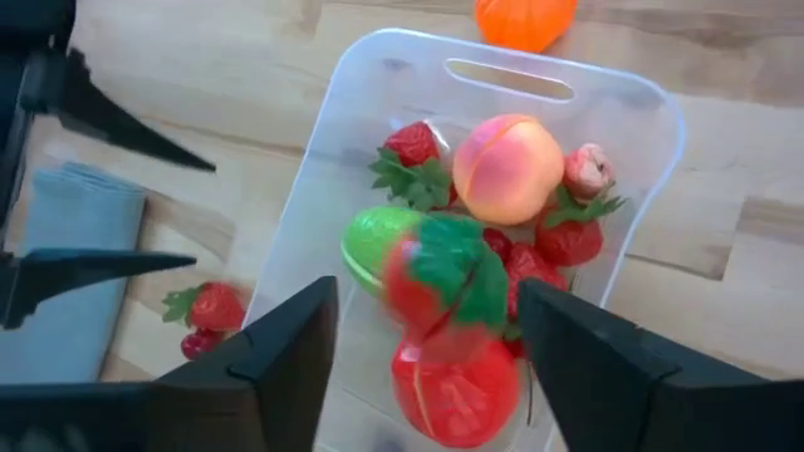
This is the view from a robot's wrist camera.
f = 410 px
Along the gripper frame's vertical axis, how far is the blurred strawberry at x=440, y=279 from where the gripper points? 0.9in down
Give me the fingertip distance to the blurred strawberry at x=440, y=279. 2.3in
